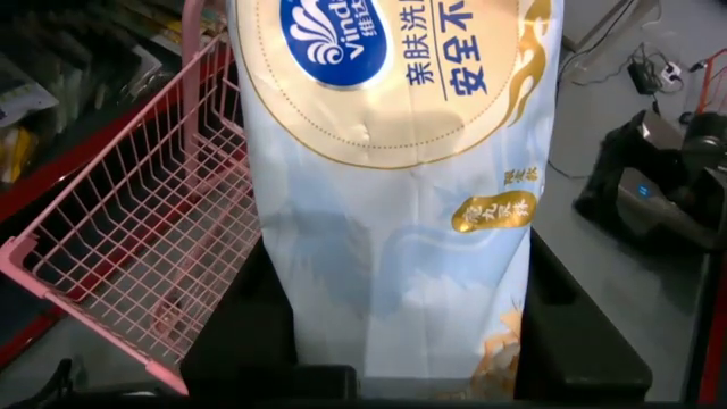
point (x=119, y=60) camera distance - 30.8 in
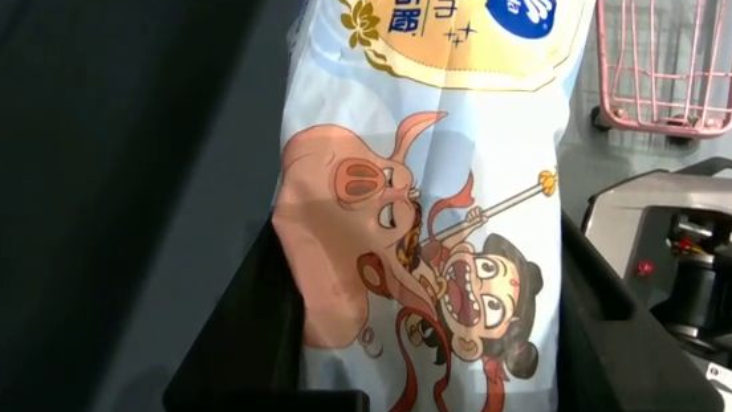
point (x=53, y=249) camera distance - 9.1 in
